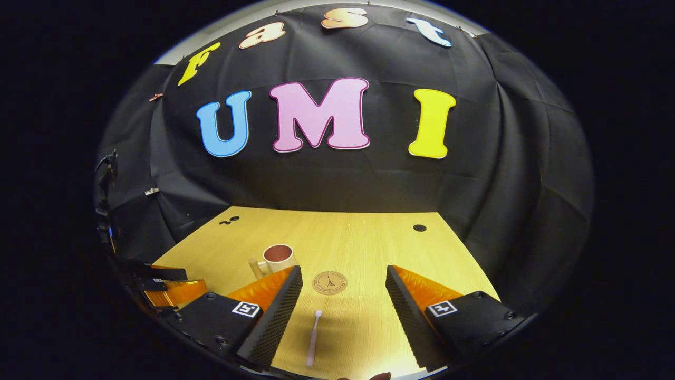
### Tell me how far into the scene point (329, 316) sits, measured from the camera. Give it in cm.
26.2 cm.

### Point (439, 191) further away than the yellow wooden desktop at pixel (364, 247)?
Yep.

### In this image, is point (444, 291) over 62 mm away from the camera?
Yep.

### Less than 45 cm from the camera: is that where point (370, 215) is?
Nope.

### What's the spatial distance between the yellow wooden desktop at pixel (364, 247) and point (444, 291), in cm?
42.9 cm.

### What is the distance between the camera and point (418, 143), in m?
0.557 m.

